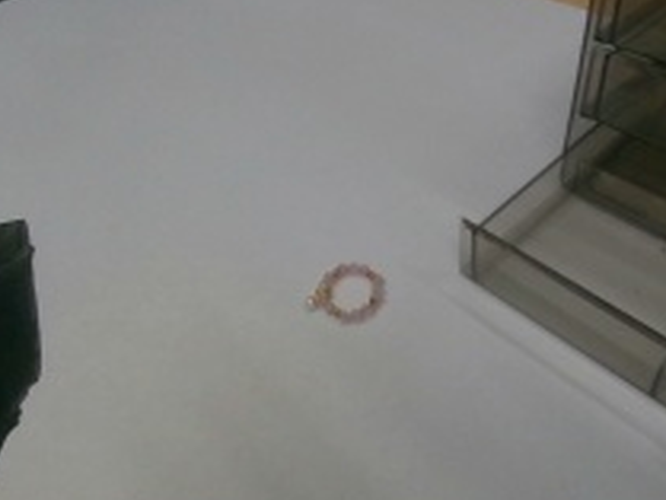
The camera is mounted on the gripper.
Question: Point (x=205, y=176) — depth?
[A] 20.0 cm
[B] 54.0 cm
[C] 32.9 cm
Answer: C

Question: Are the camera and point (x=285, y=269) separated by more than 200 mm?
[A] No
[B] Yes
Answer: B

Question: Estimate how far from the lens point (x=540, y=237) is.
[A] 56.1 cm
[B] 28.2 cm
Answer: B

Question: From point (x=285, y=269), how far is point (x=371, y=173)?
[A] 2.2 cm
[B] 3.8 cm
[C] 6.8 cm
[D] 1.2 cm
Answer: C

